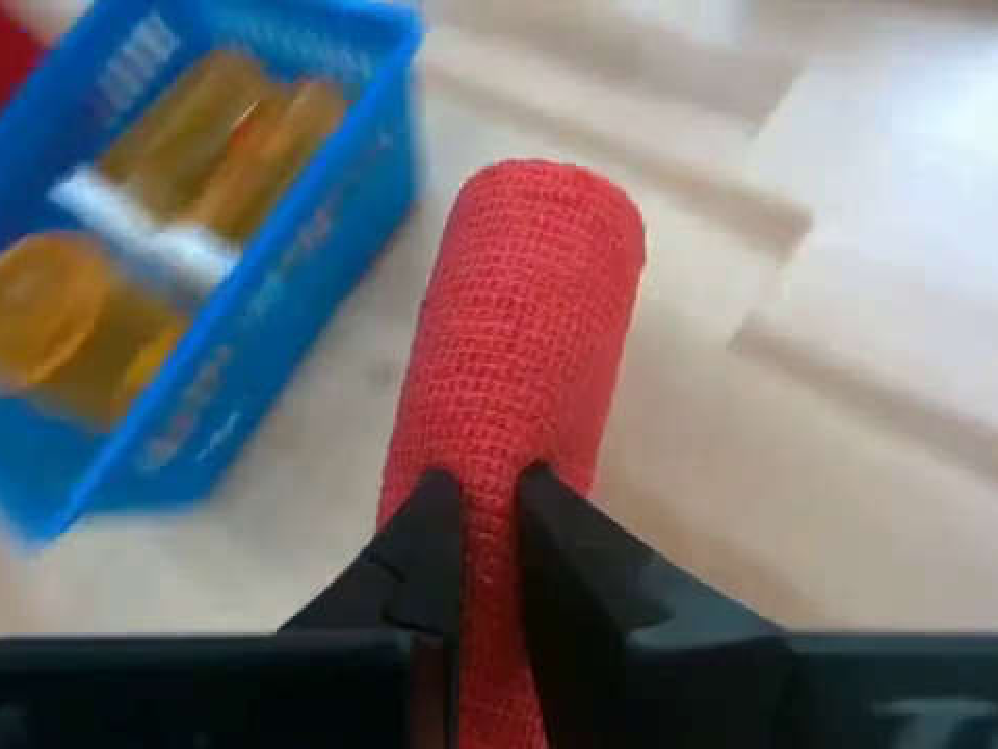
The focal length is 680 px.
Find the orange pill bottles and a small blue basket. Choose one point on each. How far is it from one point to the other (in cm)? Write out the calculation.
Orange pill bottles: pixel (73, 313), depth ≈ 15.0 cm
Small blue basket: pixel (281, 313), depth ≈ 17.8 cm
Difference across the image ≈ 4.1 cm
Depth difference = 17.8 - 15.0 = 2.8 cm
Distance = √(difference across the image² + depth difference²) = √(4.1² + 2.8²) = 5.0 cm
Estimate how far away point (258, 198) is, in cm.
18.2
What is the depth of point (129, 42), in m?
0.208
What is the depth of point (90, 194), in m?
0.183
